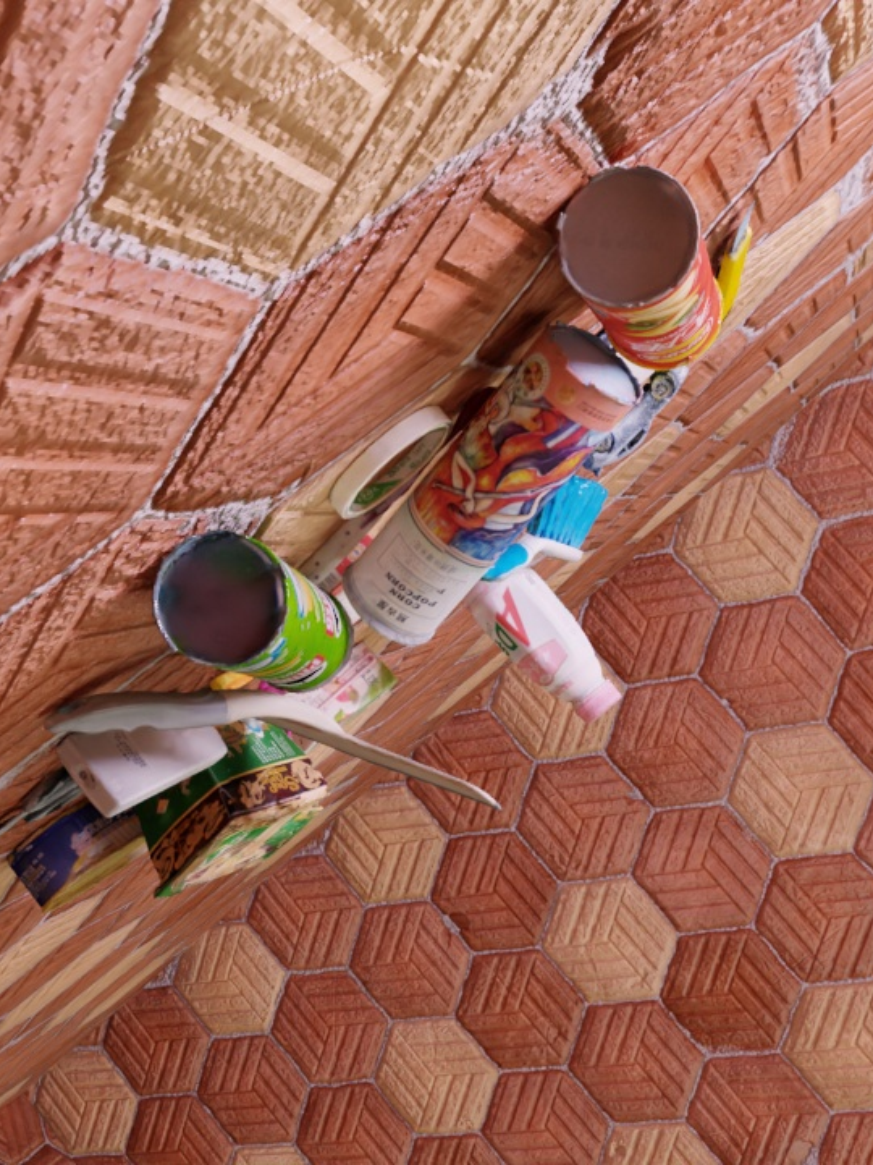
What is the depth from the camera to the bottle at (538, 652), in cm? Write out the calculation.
Opposite edges: (483, 580), (596, 718)
Actual size across the view ≈ 15.6 cm
Size in pixels = √((596 - 483)² + (718 - 580)²) = 178 px
Focal length ≈ 1480 px
Distance = focal length × actual size / size in pixels = 1480 × 15.6 / 178 = 129.7 cm
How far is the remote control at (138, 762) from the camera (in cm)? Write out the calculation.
Opposite edges: (56, 748), (226, 748)
Actual size across the view ≈ 10.9 cm
Size in pixels = 226 - 56 = 170 px
Distance = focal length × actual size / size in pixels = 1480 × 10.9 / 170 = 94.9 cm
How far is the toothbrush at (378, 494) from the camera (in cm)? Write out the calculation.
Opposite edges: (484, 386), (321, 587)
Actual size across the view ≈ 16.4 cm
Size in pixels = √((484 - 321)² + (587 - 386)²) = 259 px
Distance = focal length × actual size / size in pixels = 1480 × 16.4 / 259 = 93.7 cm
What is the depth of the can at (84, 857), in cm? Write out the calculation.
Opposite edges: (27, 890), (135, 814)
Actual size across the view ≈ 10.1 cm
Size in pixels = √((135 - 27)² + (890 - 814)²) = 132 px
Distance = focal length × actual size / size in pixels = 1480 × 10.1 / 132 = 113.2 cm
